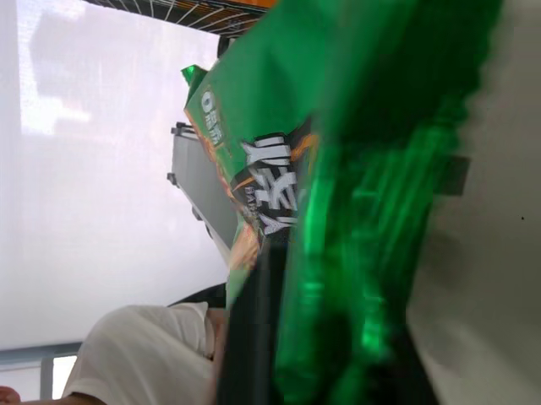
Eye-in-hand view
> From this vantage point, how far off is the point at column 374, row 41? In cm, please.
6.7
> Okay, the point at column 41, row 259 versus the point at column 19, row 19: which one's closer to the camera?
point at column 19, row 19
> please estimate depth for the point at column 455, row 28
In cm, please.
6.6
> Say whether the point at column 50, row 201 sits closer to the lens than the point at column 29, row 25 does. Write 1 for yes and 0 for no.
0
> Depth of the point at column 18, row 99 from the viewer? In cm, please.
75.0
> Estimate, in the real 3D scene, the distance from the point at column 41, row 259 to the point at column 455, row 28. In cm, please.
107.2
